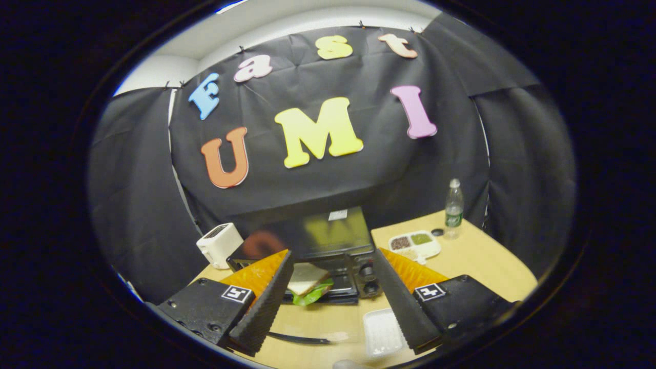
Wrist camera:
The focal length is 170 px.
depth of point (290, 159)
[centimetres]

Approximately 71.9 cm.

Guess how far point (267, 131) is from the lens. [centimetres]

I'd estimate 69.8 cm.

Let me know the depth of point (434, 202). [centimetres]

About 69.1 cm.

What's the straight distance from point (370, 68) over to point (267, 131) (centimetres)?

The distance is about 63.2 cm.

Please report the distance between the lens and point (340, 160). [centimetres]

Roughly 70.3 cm.

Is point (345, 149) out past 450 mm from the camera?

yes

